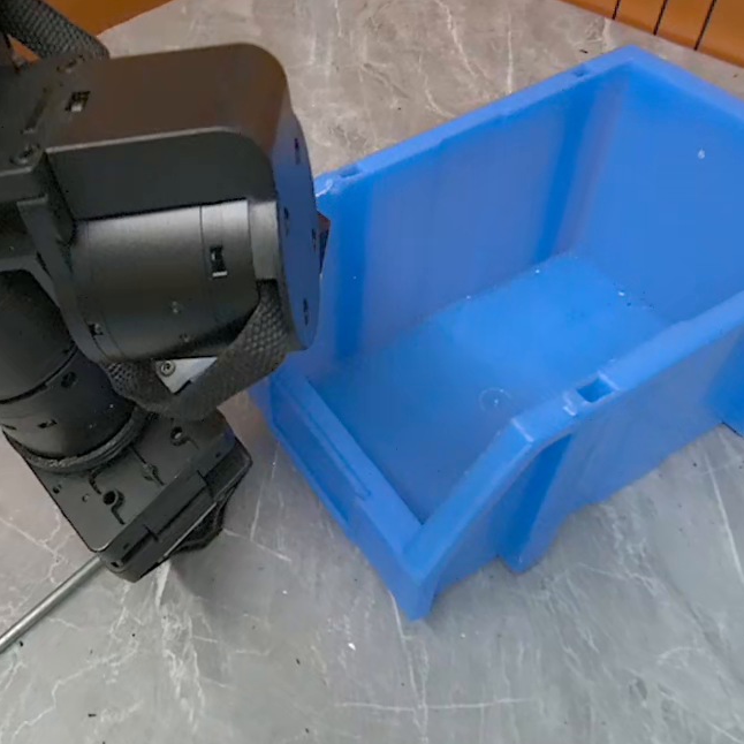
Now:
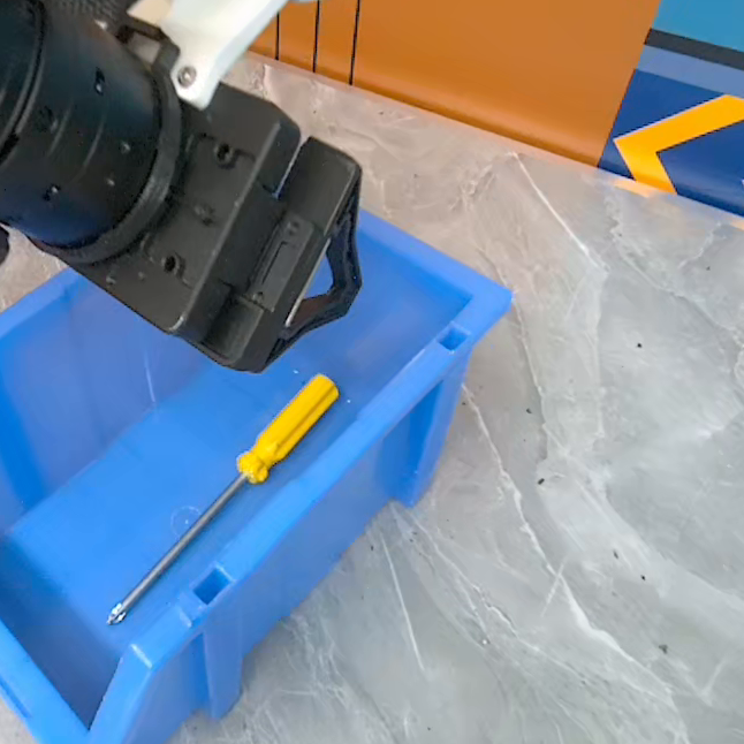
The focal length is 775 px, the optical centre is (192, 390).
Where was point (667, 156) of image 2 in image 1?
out of view
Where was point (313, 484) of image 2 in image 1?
[704, 329]
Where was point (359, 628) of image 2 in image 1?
[674, 531]
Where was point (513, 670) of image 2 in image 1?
out of view
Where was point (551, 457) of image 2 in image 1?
out of view
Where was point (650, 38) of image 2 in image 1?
out of view
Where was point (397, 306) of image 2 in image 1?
out of view
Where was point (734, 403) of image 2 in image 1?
out of view
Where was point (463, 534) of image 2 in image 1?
out of view
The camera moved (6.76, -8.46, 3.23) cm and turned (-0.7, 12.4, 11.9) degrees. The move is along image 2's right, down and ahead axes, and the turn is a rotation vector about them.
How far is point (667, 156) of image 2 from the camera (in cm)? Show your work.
Same point in image 1: out of view, so can't triangulate
Depth by eye ≈ 53.3 cm
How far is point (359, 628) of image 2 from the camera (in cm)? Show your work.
Same point in image 1: (674, 531)
Lens distortion: small, but non-square pixels can throw off triangulation
Depth by eye ≈ 35.5 cm
